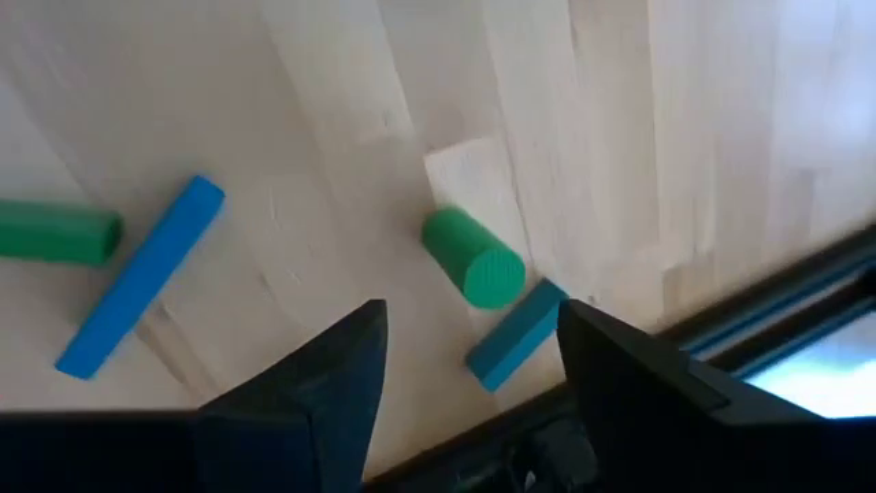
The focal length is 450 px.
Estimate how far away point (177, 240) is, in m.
0.172
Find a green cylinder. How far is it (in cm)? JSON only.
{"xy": [471, 258], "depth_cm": 18.7}
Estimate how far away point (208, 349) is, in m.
0.223
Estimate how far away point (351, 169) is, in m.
0.214
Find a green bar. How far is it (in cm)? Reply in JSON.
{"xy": [56, 229], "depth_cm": 16.4}
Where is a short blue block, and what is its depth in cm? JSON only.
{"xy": [518, 333], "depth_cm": 26.3}
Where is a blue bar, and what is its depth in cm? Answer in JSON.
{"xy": [137, 296], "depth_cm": 17.4}
